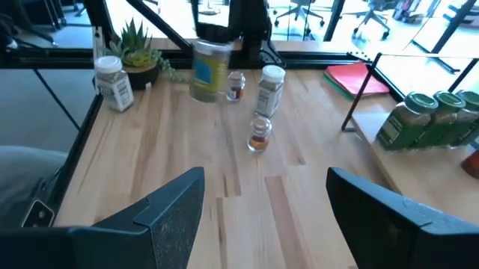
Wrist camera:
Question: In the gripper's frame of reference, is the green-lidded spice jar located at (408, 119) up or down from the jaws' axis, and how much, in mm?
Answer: 53 mm down

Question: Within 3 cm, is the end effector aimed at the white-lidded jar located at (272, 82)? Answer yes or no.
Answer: no

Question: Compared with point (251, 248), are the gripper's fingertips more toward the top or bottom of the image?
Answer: top

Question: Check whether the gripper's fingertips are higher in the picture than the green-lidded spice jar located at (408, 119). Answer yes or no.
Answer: no

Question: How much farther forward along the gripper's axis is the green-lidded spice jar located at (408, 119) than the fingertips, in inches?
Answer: roughly 10.8 in

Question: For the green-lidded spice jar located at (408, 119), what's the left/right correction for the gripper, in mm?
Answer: 250 mm right

